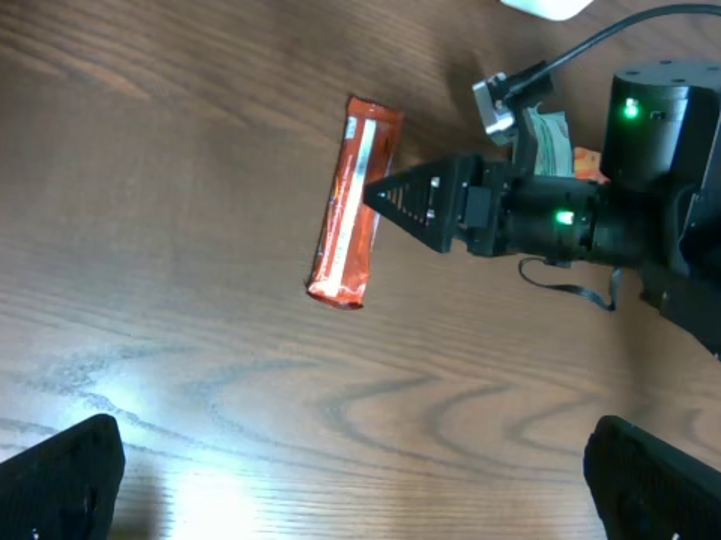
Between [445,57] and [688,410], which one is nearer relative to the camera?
[445,57]

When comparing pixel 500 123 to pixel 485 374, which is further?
pixel 485 374

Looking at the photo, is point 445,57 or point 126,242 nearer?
point 126,242

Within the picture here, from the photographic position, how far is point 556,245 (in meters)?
0.33

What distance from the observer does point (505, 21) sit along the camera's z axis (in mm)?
475

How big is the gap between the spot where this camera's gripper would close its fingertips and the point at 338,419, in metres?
0.34

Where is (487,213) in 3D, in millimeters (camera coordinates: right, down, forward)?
(82, -37, 319)

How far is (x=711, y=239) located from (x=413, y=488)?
0.32m

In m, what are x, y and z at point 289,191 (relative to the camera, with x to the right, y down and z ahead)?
(-0.060, -0.066, 0.405)

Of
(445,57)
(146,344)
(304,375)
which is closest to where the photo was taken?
(146,344)

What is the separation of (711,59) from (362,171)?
0.46 m

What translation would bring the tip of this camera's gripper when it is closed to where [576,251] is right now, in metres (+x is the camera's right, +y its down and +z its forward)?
(0.145, -0.046, 0.229)

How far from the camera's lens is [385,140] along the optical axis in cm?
43.2

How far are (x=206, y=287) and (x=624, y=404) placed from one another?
0.45 metres

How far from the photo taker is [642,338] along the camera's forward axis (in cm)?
53.9

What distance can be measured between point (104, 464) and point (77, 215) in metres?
0.31

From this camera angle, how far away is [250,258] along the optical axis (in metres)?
0.40

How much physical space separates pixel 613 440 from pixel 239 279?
338 mm

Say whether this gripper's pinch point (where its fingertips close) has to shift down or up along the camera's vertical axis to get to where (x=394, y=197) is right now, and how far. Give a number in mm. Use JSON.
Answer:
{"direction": "up", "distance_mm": 86}

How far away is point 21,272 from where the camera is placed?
0.34 meters

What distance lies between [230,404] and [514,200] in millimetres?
267

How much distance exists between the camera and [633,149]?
0.905ft

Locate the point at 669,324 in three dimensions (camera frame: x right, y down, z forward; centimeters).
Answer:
(34.7, 6.2, 55.2)

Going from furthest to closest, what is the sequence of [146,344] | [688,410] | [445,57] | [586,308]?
1. [688,410]
2. [586,308]
3. [445,57]
4. [146,344]

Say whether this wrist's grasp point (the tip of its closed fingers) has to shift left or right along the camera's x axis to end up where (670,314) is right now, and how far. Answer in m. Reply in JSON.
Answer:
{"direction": "right", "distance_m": 0.174}

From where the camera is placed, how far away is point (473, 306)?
466mm

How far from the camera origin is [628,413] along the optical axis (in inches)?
21.02
